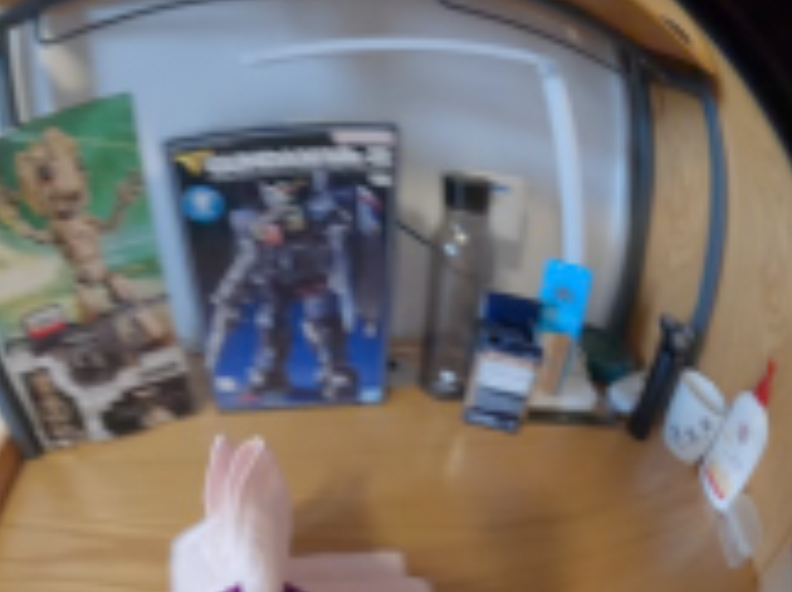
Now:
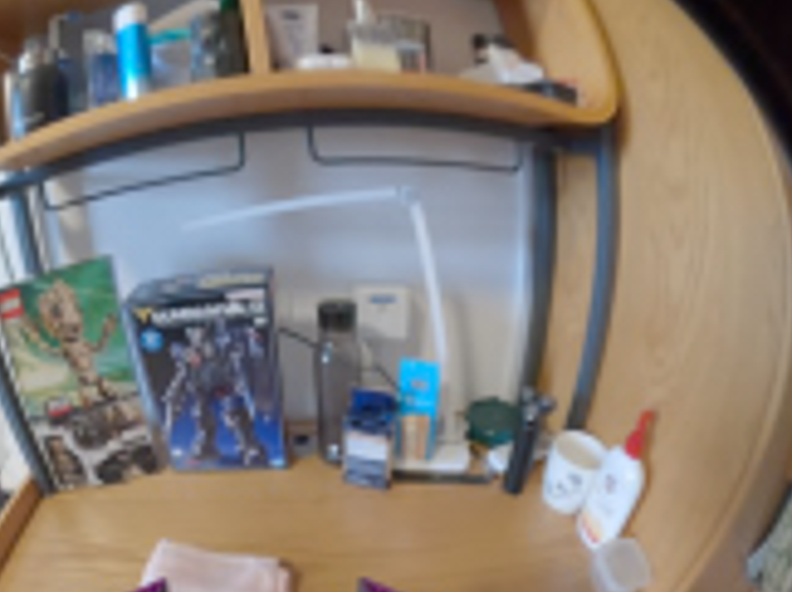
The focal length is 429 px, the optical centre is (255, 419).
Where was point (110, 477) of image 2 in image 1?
[122, 426]
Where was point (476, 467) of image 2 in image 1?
[601, 405]
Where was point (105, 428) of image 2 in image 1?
[115, 351]
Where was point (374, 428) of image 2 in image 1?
[518, 346]
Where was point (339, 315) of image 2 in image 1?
[472, 189]
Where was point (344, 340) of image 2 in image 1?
[476, 224]
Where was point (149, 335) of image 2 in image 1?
[199, 196]
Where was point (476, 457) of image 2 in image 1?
[600, 393]
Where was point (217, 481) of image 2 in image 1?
[282, 425]
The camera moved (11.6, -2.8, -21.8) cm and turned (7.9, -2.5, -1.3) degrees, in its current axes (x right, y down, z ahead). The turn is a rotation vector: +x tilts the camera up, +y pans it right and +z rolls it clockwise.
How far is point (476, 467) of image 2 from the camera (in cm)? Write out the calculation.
In image 1: (601, 405)
Lens distortion: too large to triangulate
Depth ≈ 61.8 cm
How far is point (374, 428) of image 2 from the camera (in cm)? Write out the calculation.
In image 1: (518, 346)
Lens distortion: too large to triangulate
Depth ≈ 57.9 cm
